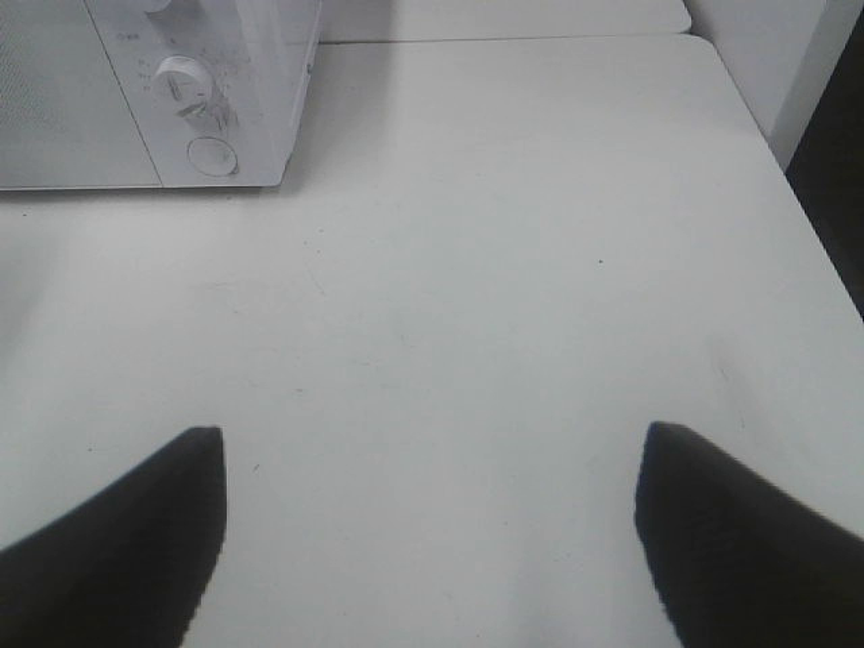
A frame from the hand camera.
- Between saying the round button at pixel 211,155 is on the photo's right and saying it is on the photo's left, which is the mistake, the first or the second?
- the first
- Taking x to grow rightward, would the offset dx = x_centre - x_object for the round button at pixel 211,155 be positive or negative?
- positive
